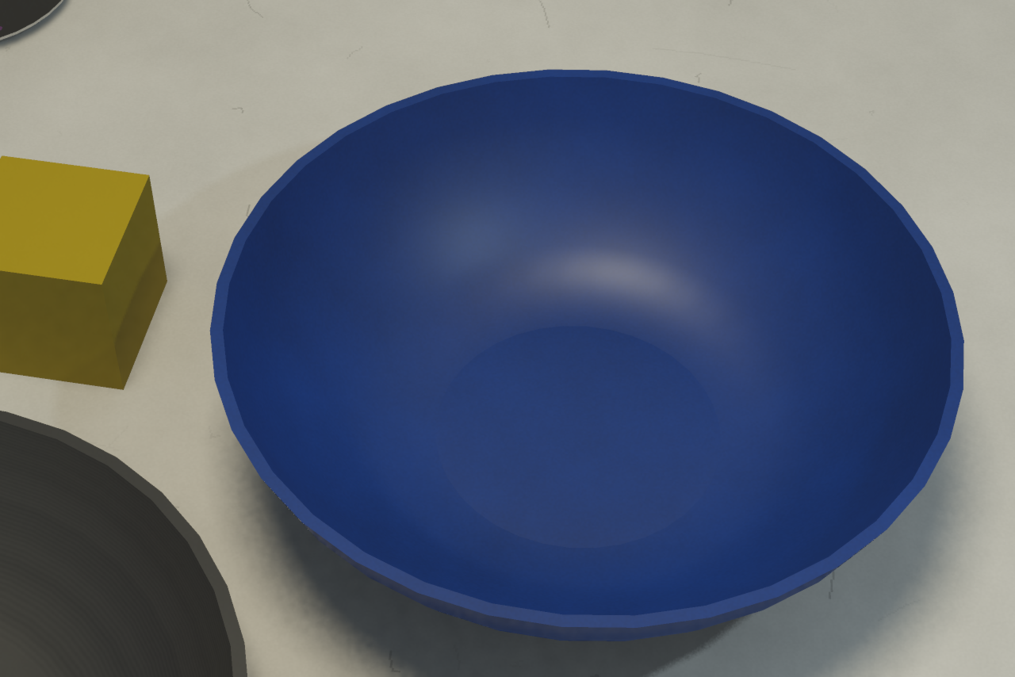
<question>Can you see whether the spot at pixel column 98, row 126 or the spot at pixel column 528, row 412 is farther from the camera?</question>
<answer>spot at pixel column 98, row 126</answer>
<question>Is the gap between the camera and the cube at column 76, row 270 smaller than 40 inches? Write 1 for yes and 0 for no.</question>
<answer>1</answer>
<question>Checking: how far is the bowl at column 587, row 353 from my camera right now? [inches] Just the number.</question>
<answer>19.3</answer>
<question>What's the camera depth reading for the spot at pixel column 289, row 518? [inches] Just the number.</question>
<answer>18.0</answer>
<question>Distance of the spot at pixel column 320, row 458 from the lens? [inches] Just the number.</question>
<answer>17.6</answer>
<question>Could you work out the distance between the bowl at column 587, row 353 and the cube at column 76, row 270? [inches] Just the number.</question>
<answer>5.2</answer>
